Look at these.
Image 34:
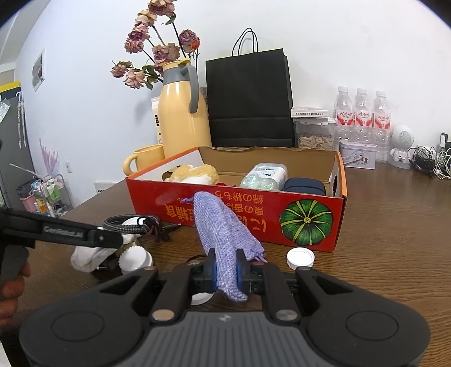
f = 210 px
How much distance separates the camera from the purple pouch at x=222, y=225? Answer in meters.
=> About 0.141 m
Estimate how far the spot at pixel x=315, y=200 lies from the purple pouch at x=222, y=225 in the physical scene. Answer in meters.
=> About 0.109 m
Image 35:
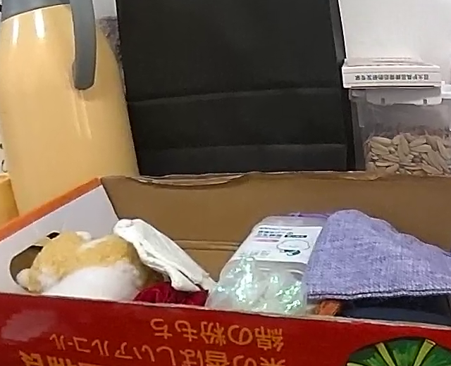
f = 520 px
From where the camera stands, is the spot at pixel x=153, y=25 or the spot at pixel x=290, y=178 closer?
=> The spot at pixel x=290, y=178
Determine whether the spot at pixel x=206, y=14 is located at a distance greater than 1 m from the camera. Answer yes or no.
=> No
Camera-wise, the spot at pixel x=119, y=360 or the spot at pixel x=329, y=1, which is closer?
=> The spot at pixel x=119, y=360
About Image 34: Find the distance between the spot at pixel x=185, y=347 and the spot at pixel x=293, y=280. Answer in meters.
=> About 0.060 m
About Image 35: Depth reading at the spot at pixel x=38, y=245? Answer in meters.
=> About 0.394 m
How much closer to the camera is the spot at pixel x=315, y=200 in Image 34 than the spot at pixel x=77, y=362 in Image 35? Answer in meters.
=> 0.047 m
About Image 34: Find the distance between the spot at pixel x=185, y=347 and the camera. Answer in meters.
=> About 0.042 m
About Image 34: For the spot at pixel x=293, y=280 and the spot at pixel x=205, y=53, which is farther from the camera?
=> The spot at pixel x=205, y=53
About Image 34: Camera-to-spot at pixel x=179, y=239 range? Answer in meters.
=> About 0.278 m
